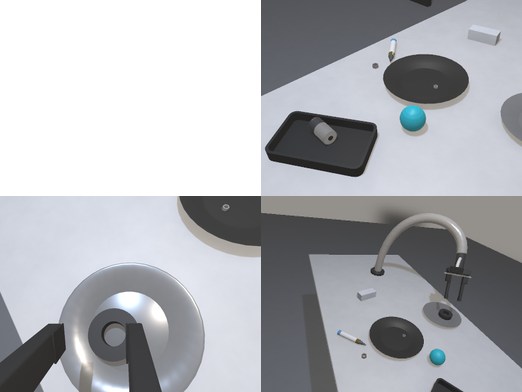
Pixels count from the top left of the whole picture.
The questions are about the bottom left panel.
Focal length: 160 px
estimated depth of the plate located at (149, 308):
23.5 cm
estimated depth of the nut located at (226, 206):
28.7 cm
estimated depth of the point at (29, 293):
25.3 cm
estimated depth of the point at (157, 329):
22.5 cm
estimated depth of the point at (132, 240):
27.9 cm
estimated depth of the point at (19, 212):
31.1 cm
